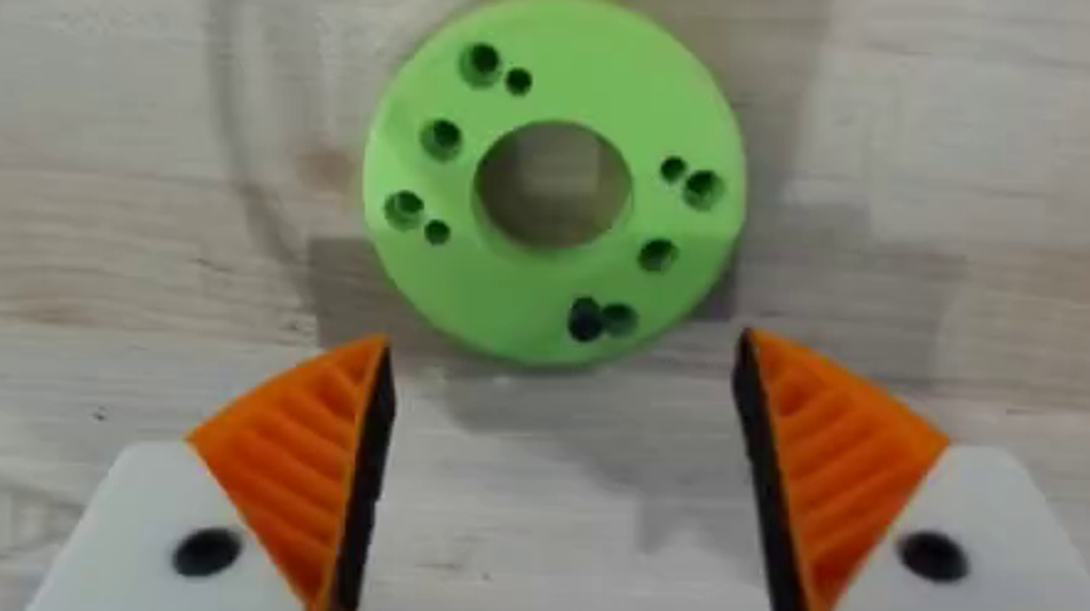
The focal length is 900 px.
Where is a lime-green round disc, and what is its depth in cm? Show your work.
Pixel: (551, 55)
Opposite edges: (420, 48), (687, 314)
Size in pixels = sqrt((687 - 420)**2 + (314 - 48)**2) = 377 px
Physical size ~ 8.8 cm
Distance = focal length * physical size / size in pixels = 900 * 8.8 / 377 = 21.0 cm
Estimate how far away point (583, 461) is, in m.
0.264
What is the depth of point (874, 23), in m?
0.209
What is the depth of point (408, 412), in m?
0.258
